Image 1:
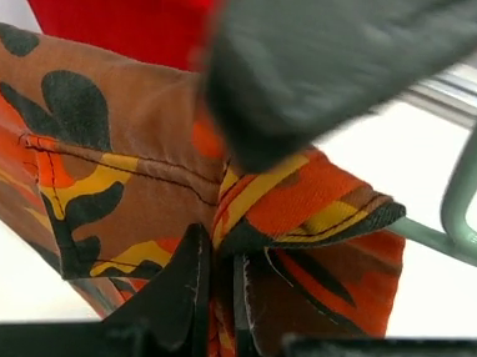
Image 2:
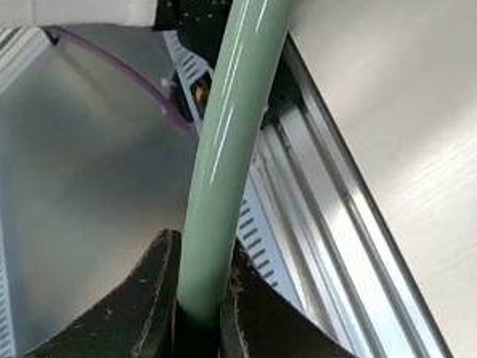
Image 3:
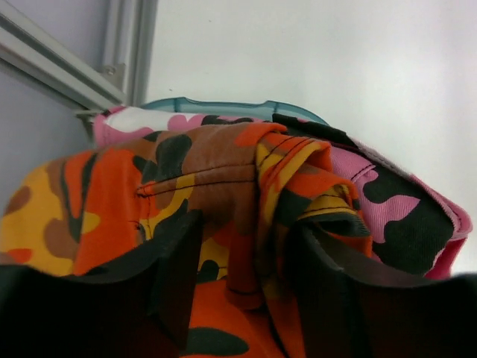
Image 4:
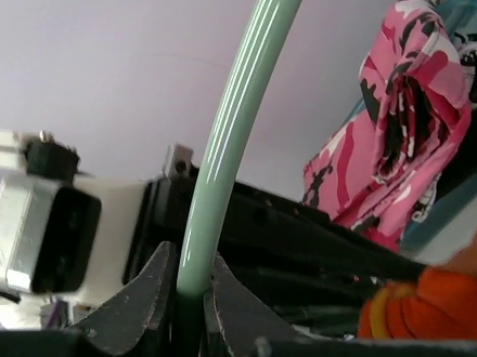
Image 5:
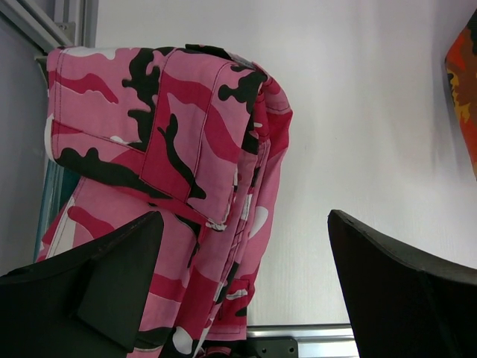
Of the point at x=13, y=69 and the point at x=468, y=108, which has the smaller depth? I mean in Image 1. the point at x=13, y=69
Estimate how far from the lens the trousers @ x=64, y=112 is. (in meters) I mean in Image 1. about 0.161 metres
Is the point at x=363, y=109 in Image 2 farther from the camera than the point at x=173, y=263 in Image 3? yes
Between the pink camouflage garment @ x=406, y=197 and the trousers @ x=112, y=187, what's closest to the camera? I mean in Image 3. the pink camouflage garment
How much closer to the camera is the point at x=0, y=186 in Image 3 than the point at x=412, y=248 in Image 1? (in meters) 0.289 metres
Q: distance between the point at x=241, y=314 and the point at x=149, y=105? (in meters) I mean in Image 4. about 0.670 metres
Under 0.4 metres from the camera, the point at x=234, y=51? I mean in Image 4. no
